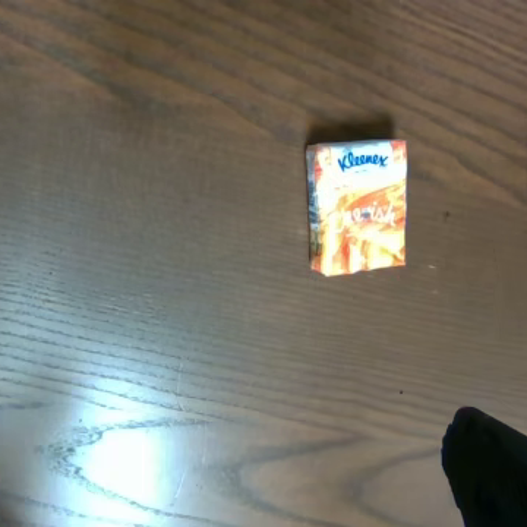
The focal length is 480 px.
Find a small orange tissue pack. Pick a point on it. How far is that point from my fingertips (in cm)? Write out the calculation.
Where the fingertips would meet: pixel (210, 432), depth ~ 9.5 cm
Small orange tissue pack: pixel (356, 170), depth ~ 26.1 cm
Ahead = object depth - fingertip depth = 26.1 - 9.5 = 16.6 cm
Right of the fingertips ~ 7.8 cm
Down from the fingertips ~ -8.5 cm
Straight-line distance = sqrt(ahead**2 + right**2 + down**2) = sqrt(16.6**2 + 7.8**2 + (-8.5)**2) = 20.2 cm
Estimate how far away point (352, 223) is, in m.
0.269
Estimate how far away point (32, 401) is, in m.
0.284
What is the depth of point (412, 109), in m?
0.290
